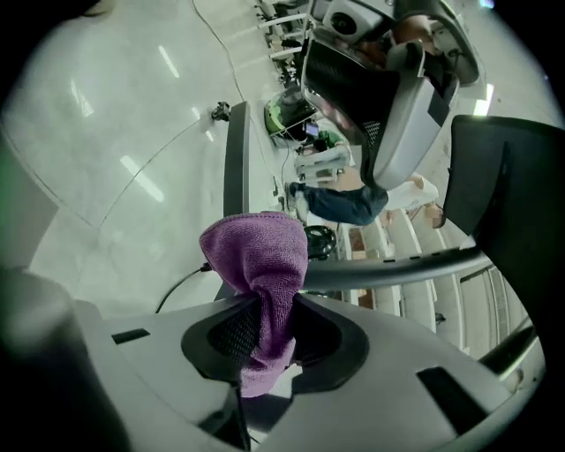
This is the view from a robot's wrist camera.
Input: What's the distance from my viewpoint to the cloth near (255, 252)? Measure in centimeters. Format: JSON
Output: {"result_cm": 9.7}
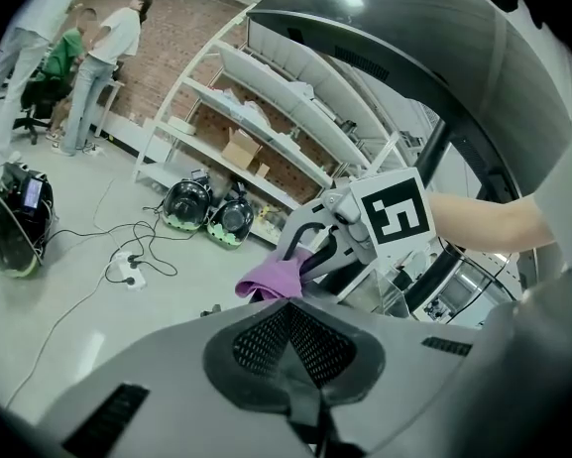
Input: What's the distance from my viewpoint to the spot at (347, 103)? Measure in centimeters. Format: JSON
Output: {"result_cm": 129.5}
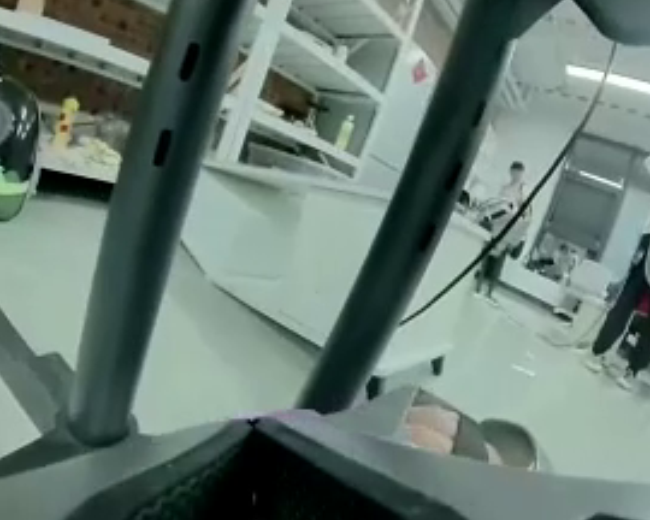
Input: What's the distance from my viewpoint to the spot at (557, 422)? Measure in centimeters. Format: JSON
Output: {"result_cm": 107.7}
